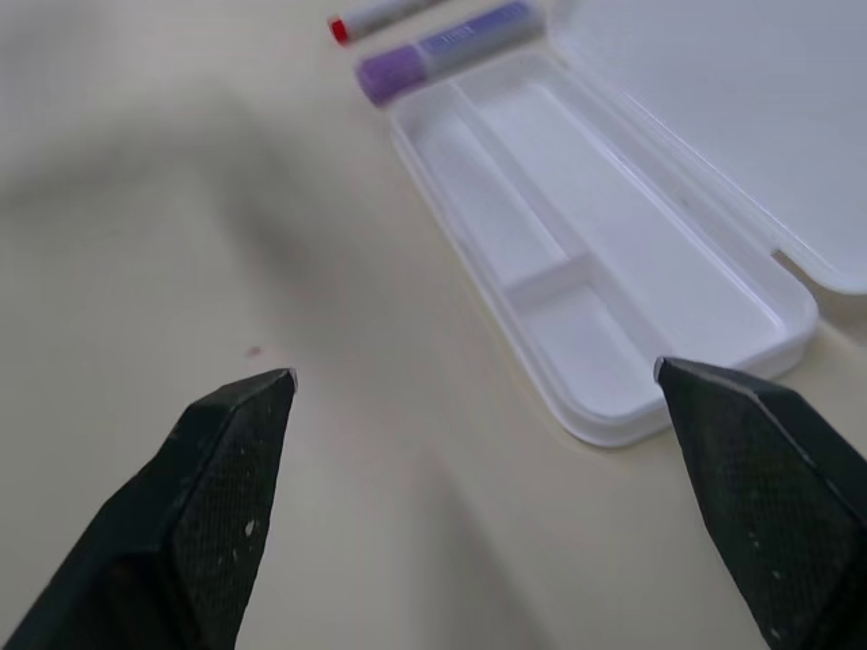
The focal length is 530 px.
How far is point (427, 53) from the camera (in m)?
0.302
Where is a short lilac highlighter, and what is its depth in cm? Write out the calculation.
Location: (447, 50)
Edges: (441, 30), (458, 68)
Span in pixels = √((458 − 441)² + (68 − 30)²) = 42 px
Physical span ≈ 2.3 cm
Depth = focal length × physical span ÷ span in pixels = 530 × 2.3 ÷ 42 = 29.0 cm
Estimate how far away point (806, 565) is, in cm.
6.2
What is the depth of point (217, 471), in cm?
6.7
